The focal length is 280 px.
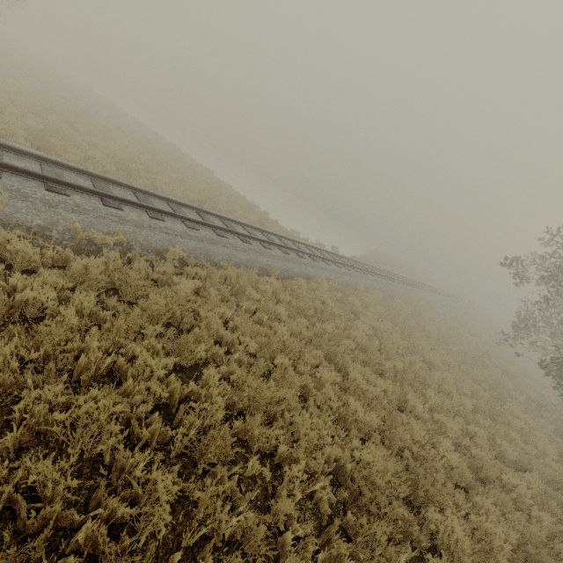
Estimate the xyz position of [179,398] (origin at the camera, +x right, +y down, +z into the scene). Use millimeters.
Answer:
(-1634, 1872, 4488)

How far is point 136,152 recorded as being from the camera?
1680 centimetres

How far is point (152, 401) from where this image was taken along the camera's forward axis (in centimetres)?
382

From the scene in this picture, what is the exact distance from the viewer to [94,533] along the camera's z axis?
8.37ft

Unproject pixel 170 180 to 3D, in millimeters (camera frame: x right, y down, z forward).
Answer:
(-6223, -5633, 15742)

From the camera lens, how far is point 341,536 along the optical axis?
12.8ft

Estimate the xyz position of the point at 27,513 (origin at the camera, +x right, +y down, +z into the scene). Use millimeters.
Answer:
(-2377, 2171, 2637)

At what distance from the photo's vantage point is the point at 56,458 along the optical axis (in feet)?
10.2

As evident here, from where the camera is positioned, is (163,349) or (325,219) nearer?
(163,349)

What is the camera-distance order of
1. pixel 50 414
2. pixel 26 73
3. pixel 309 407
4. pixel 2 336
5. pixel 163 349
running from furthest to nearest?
pixel 26 73, pixel 309 407, pixel 163 349, pixel 2 336, pixel 50 414

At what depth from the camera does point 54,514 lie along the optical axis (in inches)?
99.3

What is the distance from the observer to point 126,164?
13.0 metres

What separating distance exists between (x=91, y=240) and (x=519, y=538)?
10.6 m

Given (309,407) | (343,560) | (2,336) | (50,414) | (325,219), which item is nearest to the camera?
(50,414)

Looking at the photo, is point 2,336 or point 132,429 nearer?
point 132,429

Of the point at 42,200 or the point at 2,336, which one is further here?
the point at 42,200

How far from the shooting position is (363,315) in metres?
11.8

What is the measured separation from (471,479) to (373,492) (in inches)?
142

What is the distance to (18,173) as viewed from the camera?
21.5ft

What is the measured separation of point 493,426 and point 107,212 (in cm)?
1350
